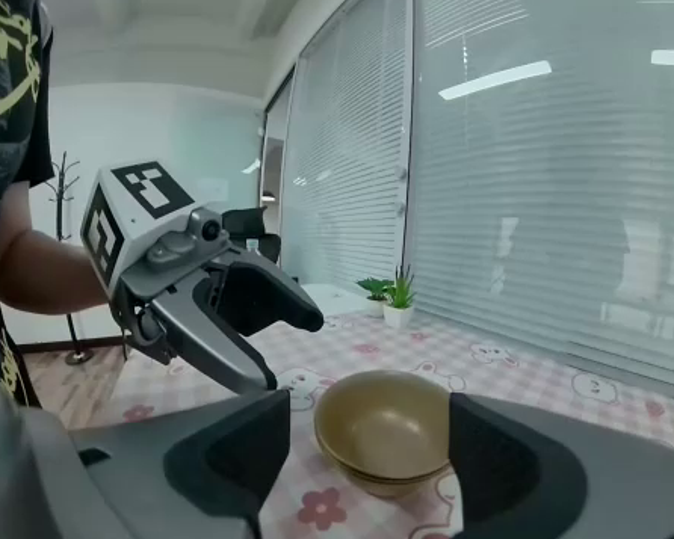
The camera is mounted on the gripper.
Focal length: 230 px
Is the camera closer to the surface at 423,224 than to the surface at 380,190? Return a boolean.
true
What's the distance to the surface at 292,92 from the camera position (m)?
1.418 m
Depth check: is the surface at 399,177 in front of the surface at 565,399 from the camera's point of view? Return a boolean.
false
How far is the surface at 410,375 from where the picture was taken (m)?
0.210 m
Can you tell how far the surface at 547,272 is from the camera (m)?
0.317 m
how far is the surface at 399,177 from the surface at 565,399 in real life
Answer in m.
0.616 m
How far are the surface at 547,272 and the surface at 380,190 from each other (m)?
0.527 m
